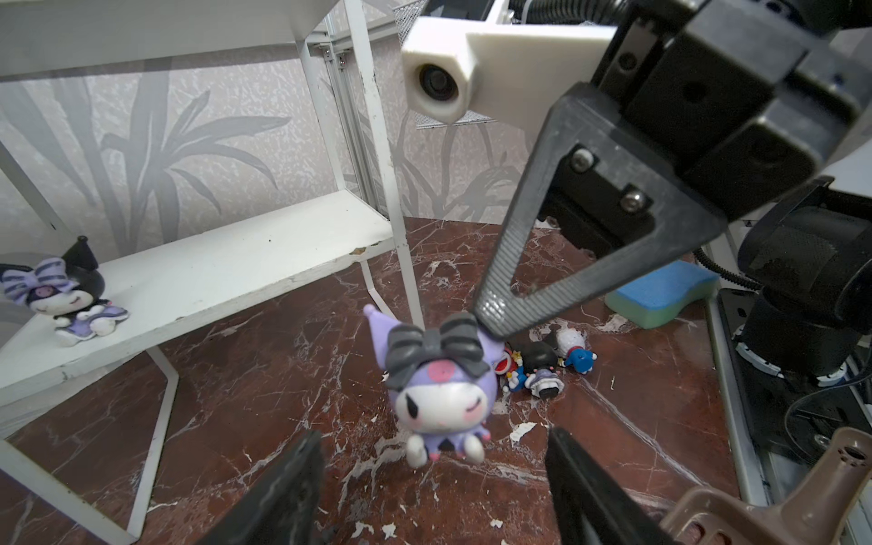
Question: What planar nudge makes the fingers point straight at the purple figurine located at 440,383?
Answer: 3 mm to the right and 23 mm up

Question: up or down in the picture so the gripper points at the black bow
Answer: up

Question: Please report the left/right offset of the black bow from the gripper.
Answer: 4 mm to the right

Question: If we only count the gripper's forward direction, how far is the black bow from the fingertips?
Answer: 13 mm

